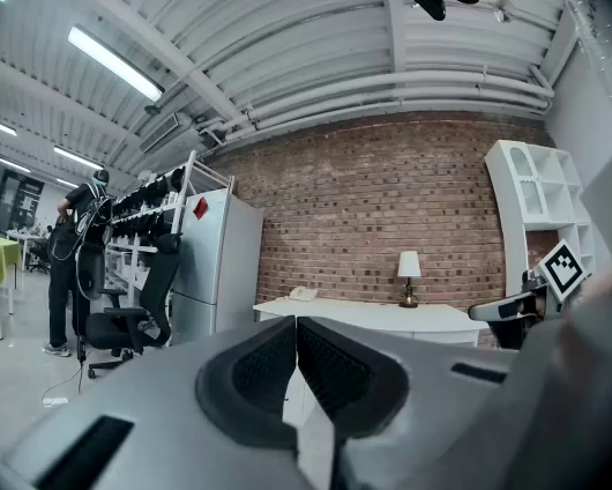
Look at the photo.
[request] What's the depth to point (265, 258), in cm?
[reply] 164.3 cm, roughly.
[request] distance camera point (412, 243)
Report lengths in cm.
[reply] I'd estimate 124.7 cm.
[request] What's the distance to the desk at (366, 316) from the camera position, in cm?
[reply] About 92.0 cm.
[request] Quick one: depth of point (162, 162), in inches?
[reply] Looks like 86.6 in.
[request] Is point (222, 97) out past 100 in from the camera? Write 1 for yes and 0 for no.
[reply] 0
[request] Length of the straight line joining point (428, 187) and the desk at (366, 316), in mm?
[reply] roughly 1142 mm
